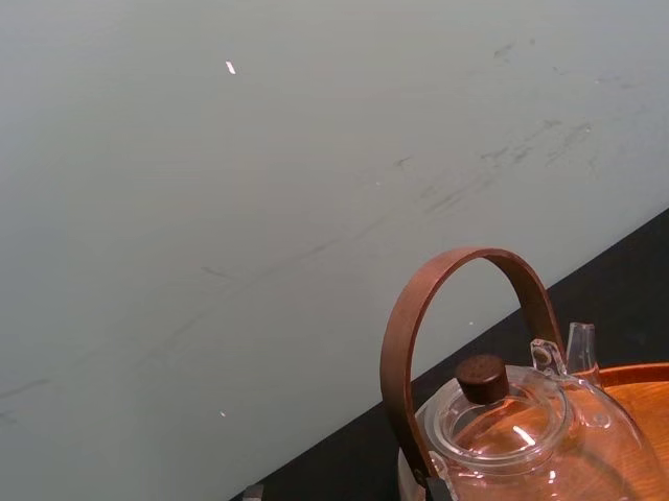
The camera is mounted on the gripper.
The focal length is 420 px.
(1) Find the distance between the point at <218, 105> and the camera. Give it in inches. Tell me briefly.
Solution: Along the camera's viewing axis, the point at <218, 105> is 14.1 inches out.
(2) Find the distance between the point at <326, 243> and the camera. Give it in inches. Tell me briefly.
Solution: Along the camera's viewing axis, the point at <326, 243> is 15.9 inches out.
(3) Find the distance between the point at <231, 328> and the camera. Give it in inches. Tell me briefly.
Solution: Along the camera's viewing axis, the point at <231, 328> is 15.6 inches out.
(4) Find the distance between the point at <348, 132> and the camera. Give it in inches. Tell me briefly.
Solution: Along the camera's viewing axis, the point at <348, 132> is 15.4 inches out.
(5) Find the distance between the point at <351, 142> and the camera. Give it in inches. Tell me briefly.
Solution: Along the camera's viewing axis, the point at <351, 142> is 15.5 inches out.
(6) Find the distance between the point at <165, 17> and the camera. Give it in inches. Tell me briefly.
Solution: Along the camera's viewing axis, the point at <165, 17> is 13.1 inches out.
